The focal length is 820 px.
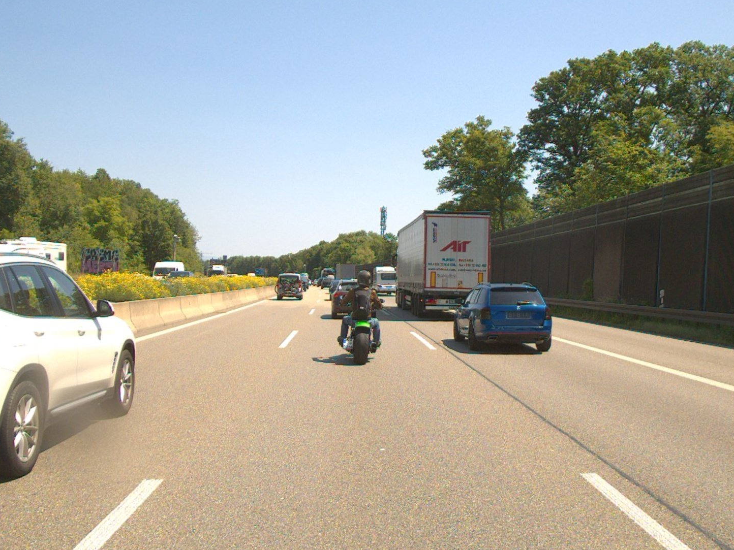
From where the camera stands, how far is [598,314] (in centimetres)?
3371

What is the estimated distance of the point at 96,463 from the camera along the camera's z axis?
6760 millimetres

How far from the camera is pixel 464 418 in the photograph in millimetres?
9219

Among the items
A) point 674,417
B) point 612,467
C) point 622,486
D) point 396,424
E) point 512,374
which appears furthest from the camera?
point 512,374

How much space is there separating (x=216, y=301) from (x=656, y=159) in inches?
1936

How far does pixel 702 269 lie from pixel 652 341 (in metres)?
6.80

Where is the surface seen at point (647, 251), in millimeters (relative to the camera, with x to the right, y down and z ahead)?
(10956, -884, 31922)

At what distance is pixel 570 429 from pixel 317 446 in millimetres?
2822

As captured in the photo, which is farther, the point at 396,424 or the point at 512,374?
the point at 512,374

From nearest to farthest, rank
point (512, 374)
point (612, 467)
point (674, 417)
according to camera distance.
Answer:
point (612, 467), point (674, 417), point (512, 374)

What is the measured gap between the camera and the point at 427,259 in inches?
1220

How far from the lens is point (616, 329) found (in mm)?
26420

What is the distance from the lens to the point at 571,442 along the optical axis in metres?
7.87

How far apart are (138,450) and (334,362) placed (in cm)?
806

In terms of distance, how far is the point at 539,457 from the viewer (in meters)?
7.13

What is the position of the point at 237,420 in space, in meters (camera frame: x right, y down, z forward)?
(-1.40, 1.49, 8.87)

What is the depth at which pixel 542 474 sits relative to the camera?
6.60m

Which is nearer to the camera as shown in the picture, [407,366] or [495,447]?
[495,447]

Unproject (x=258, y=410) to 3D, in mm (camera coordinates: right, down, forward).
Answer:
(-1283, 1532, 9735)

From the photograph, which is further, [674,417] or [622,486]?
[674,417]

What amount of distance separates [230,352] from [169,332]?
655cm

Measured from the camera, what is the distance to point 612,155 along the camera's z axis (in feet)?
234

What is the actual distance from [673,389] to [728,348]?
860cm
